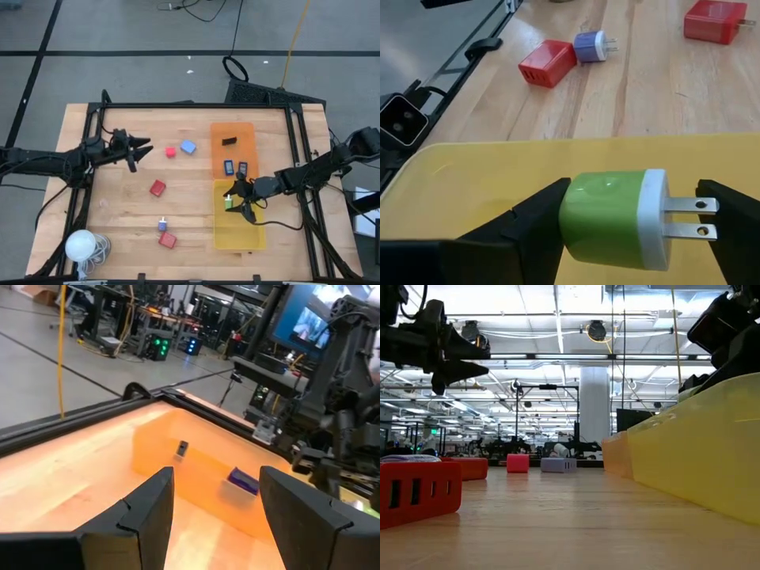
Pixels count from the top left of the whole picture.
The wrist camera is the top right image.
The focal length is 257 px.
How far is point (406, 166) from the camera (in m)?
0.172
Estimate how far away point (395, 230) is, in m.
0.162
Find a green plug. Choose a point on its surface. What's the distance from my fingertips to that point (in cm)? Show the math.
Where the fingertips would meet: at (633, 188), depth ≈ 10.9 cm
Green plug: at (614, 217), depth ≈ 8.1 cm
Forward = object depth - fingertip depth = 8.1 - 10.9 = -2.8 cm
Right of the fingertips ≈ -0.9 cm
Down from the fingertips ≈ 0.5 cm
Total distance = sqrt(forward^2 + right^2 + down^2) = sqrt((-2.8)^2 + (-0.9)^2 + 0.5^2) = 3.0 cm
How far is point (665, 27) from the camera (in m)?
0.333
